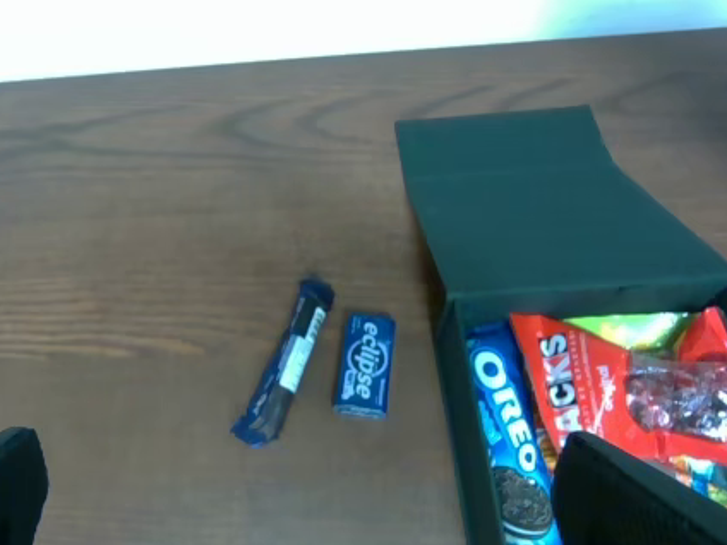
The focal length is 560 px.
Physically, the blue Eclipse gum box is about 80 millimeters in length.
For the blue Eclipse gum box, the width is 37 millimeters.
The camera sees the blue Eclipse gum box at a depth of 446 millimeters.
